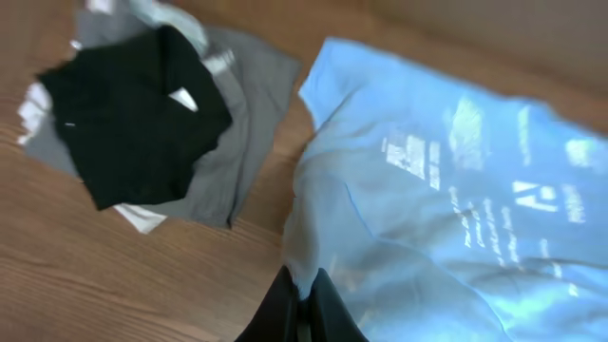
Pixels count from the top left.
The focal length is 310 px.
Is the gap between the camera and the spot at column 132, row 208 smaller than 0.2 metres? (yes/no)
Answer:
no
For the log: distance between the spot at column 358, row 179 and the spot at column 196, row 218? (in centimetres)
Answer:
about 23.0 centimetres
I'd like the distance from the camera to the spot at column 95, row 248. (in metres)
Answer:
about 0.443 metres
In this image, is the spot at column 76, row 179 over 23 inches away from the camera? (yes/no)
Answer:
no
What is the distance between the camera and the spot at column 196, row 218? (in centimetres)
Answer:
about 42.1 centimetres
